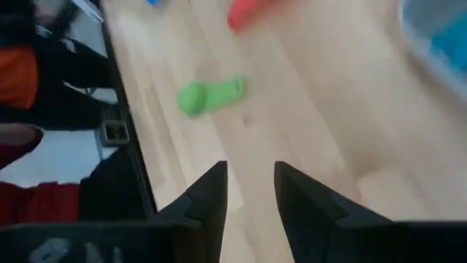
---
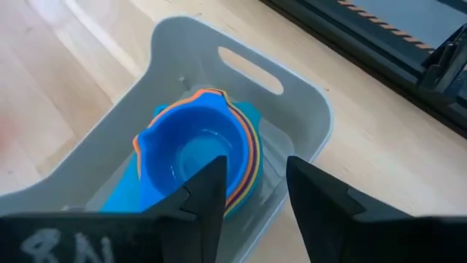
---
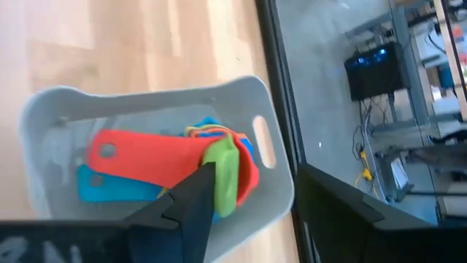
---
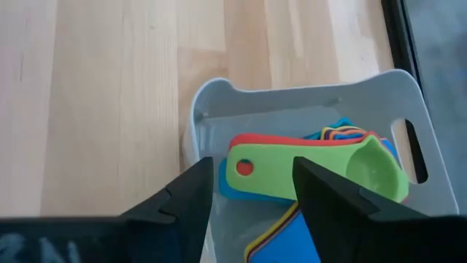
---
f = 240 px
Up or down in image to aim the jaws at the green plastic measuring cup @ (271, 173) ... down
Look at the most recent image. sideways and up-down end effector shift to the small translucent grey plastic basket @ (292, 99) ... 41 mm to the right, 8 mm up
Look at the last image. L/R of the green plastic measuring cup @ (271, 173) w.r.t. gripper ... right
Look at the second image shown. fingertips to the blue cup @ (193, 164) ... 64 mm
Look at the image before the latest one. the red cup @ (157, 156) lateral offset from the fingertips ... 66 mm to the left
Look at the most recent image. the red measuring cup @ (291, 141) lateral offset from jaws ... 27 mm to the right
